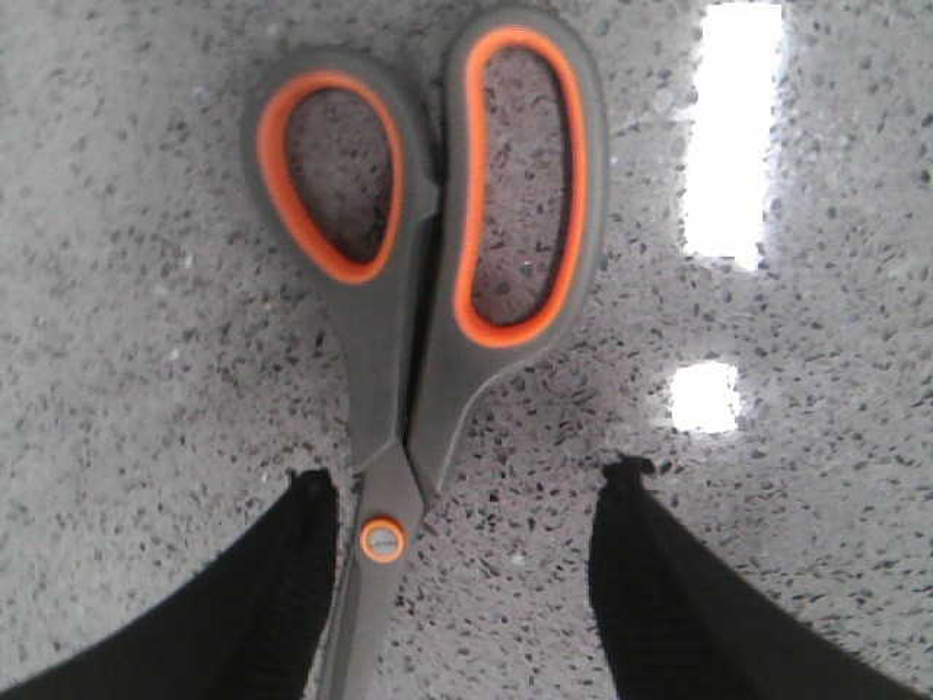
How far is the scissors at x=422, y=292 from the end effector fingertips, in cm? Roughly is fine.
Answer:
6 cm.
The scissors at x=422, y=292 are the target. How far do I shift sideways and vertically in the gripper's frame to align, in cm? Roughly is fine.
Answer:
1 cm left, 2 cm up.
